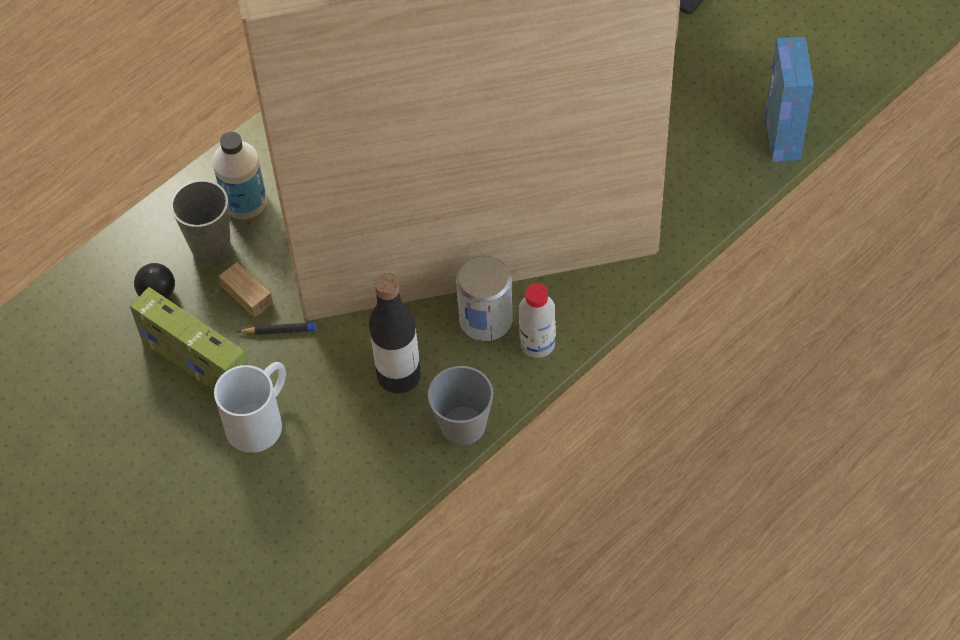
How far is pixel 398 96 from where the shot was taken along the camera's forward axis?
7.772 ft

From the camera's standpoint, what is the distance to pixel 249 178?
276.5cm

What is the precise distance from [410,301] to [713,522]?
3.238ft

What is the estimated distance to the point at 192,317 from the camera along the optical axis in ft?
8.667

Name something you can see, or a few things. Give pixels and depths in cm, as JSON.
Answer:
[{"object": "mug", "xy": [250, 406], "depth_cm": 266.9}, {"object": "cup", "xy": [203, 220], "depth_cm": 279.8}]

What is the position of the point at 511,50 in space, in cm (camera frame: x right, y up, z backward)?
(3.7, 32.0, -234.0)

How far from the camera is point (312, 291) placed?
8.806 feet

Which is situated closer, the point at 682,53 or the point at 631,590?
the point at 682,53

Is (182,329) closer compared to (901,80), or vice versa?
(182,329)

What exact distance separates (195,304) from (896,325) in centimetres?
151.3

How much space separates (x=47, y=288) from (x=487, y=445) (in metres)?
0.675

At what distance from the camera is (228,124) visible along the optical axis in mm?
4009

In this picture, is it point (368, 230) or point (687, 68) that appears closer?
point (368, 230)

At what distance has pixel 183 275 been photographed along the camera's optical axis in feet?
9.153

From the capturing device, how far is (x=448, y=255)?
105.45 inches

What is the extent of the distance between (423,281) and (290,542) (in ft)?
1.352

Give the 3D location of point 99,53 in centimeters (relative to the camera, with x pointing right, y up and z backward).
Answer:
(-79.5, 55.7, -411.9)

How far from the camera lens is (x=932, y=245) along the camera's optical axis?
12.462 feet
